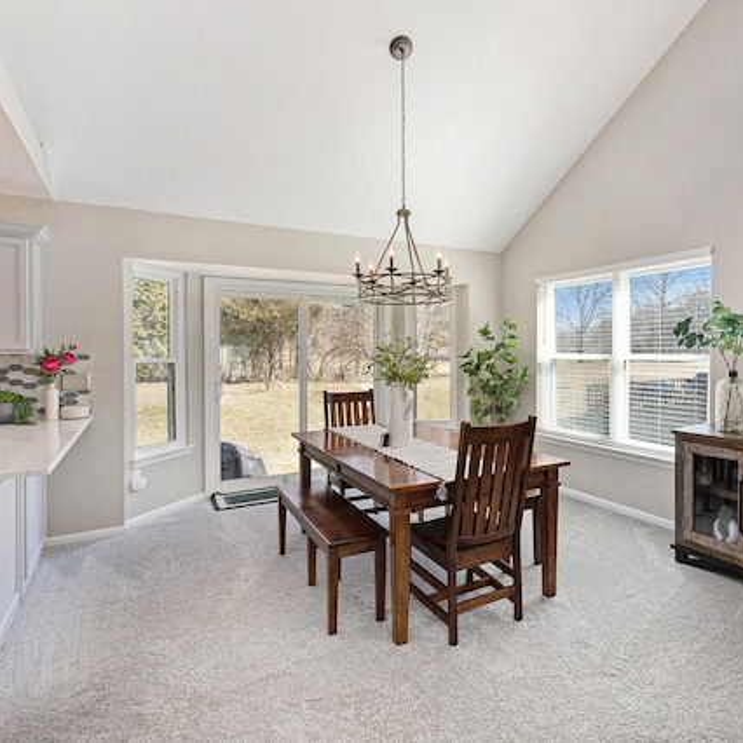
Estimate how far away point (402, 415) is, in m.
3.186
